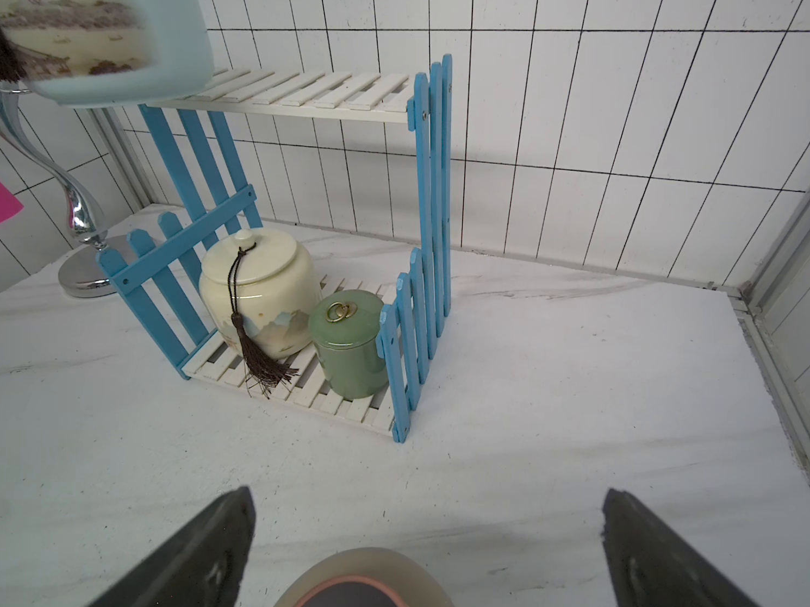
### Do you know how far the fingertips are from the green jar at (344, 318)? (in centimetres) No need to be exact.
28 centimetres

